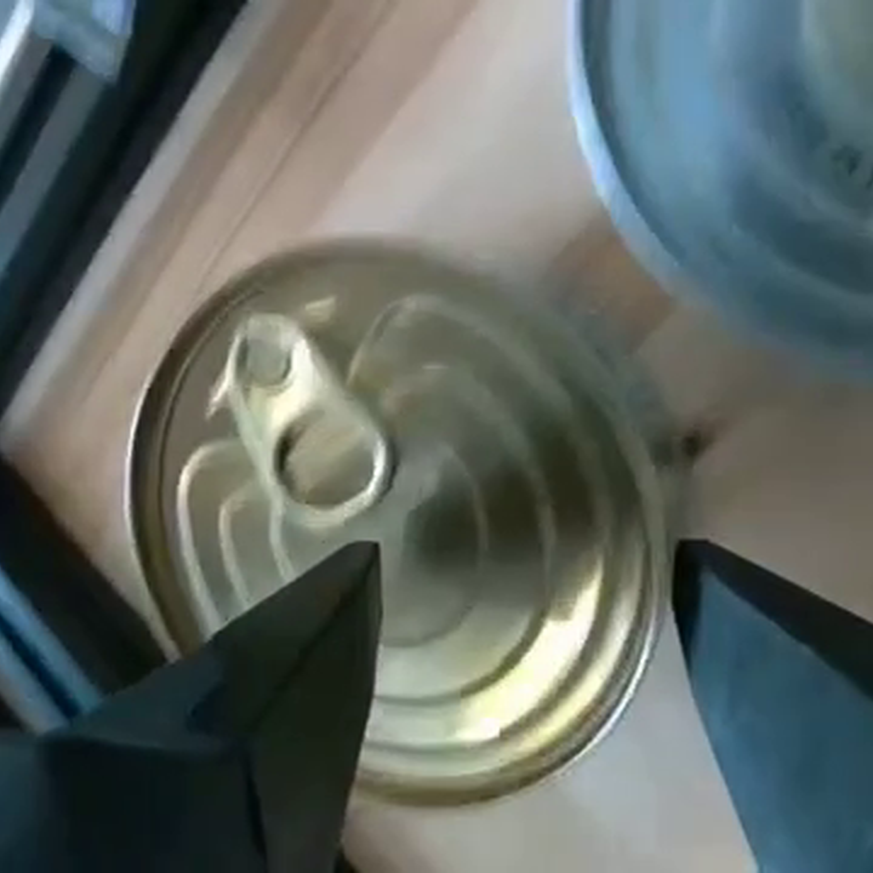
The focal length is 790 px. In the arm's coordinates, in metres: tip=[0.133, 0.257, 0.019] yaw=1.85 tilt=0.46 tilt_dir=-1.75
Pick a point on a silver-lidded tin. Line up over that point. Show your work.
Silver-lidded tin: at (437, 534)
Spot straight below the gripper: (538, 580)
Offset right in the picture ≈ -0.014 m
Offset up in the picture ≈ 0.005 m
Picture right, in the arm's axes = (cos(yaw), sin(yaw)) = (cos(1.85), sin(1.85)) = (-0.276, 0.961)
Picture up, in the arm's axes = (-sin(yaw), cos(yaw)) = (-0.961, -0.276)
Move = offset right * picture right + offset up * picture up = -0.014 * (-0.276, 0.961) + 0.005 * (-0.961, -0.276) = (-0.001, -0.015) m
Target = tip + move = (0.133, 0.257) + (-0.001, -0.015) = (0.132, 0.242) m
Length of the move = sqrt((-0.001)^2 + (-0.015)^2) = 0.015 m
Already lined up (within 0.02 m)? 0.015 < 0.02, so yes
